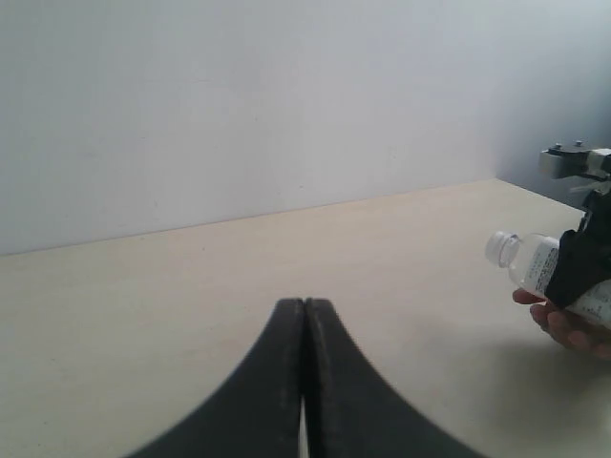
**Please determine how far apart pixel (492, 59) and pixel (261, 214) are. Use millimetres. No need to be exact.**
547

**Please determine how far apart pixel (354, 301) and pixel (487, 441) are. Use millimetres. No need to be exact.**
213

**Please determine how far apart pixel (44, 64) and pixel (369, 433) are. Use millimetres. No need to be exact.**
603

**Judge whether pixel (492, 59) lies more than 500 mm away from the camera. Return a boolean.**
true

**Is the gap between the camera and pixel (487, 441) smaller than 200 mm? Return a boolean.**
false

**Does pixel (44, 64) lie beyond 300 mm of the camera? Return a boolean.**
true

